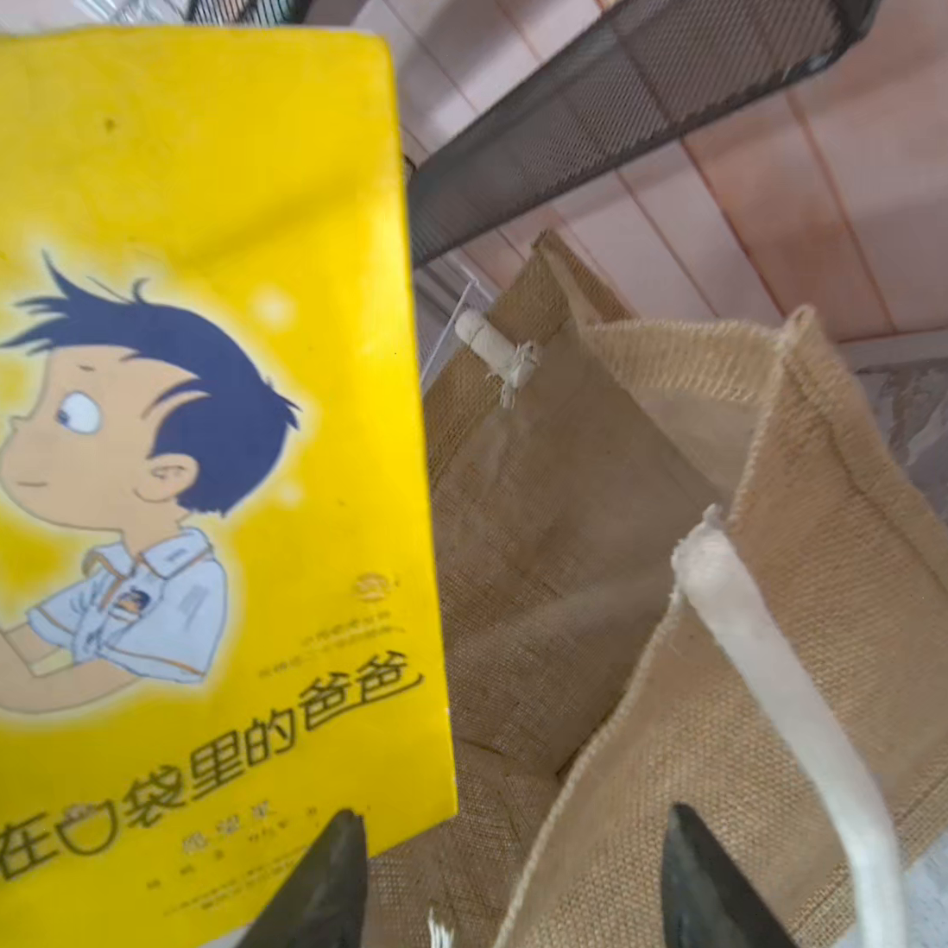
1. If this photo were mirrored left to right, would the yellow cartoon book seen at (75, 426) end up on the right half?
Yes.
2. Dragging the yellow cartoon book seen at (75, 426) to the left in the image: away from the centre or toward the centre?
Away from the centre.
